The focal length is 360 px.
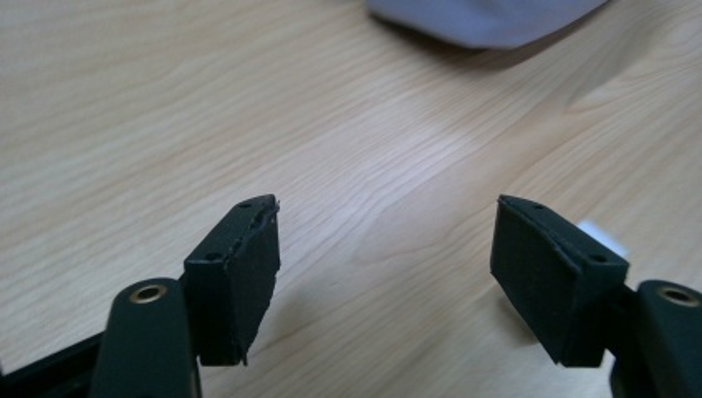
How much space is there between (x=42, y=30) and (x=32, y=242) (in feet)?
0.41

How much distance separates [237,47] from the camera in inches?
7.18

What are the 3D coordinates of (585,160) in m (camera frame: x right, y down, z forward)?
(0.103, -0.017, 0.156)

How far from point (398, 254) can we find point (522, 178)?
0.07m

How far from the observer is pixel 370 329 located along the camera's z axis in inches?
4.44

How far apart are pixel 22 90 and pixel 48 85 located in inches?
0.39

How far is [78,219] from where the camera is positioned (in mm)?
127

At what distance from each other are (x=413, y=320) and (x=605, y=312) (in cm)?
5.8

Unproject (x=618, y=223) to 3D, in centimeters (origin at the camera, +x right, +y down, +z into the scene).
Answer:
(10.6, 1.0, 14.0)

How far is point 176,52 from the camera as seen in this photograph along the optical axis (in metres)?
0.18

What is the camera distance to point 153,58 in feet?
0.57

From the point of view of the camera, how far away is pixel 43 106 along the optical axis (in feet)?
0.50

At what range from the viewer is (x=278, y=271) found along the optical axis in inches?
4.77

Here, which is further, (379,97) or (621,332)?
(379,97)

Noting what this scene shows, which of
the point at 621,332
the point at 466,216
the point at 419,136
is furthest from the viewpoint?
the point at 419,136

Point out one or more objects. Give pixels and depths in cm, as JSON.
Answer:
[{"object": "pouch", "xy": [487, 17], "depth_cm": 15.5}]

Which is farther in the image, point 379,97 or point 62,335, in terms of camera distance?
point 379,97

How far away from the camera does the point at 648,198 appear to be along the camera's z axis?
0.482ft
